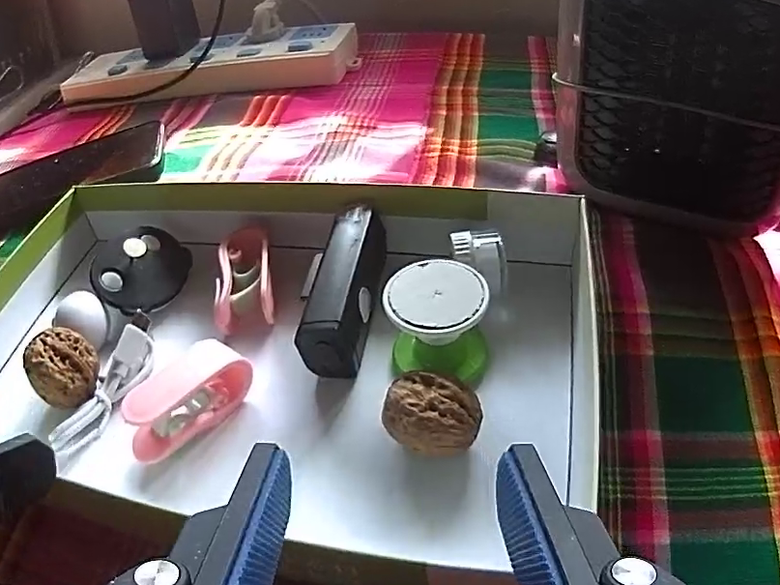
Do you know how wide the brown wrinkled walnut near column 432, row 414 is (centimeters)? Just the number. 2.9
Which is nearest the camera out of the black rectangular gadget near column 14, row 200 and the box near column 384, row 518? box
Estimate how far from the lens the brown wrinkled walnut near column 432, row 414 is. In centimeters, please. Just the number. 17.2
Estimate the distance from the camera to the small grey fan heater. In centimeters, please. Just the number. 19.1
